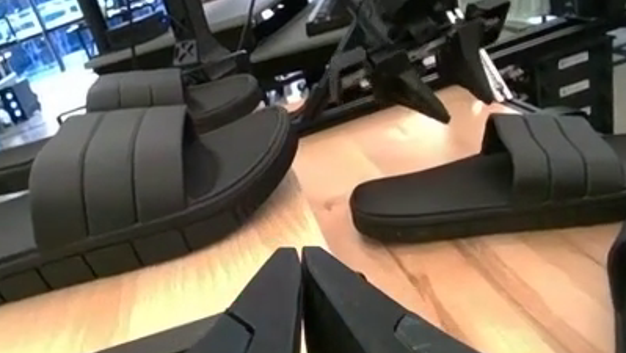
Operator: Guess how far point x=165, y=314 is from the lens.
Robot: Approximately 207 millimetres.
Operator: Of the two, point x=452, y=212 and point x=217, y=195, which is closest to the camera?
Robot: Point x=217, y=195.
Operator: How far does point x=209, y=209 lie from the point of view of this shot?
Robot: Approximately 234 millimetres.
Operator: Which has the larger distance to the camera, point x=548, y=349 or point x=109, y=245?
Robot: Point x=548, y=349.
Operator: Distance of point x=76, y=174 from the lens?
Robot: Approximately 221 millimetres.
